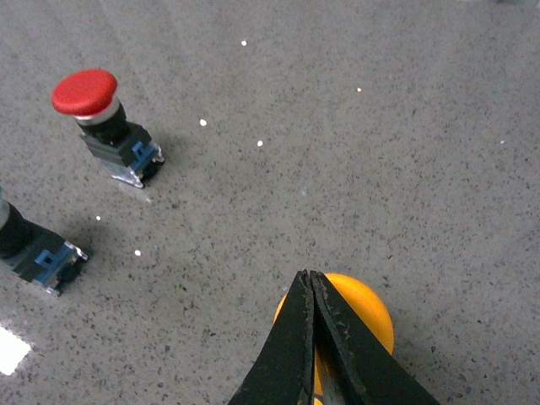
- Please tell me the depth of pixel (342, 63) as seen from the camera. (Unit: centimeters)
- Roughly 31.7cm from the viewpoint.
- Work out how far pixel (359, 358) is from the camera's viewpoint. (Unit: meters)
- That's 0.065m.
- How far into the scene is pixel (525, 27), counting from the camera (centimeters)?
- Approximately 32.1cm.
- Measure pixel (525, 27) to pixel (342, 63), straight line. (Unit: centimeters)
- Close to 18.0cm.
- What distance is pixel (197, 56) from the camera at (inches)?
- Maybe 13.7in.
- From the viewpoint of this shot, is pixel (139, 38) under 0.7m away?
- yes
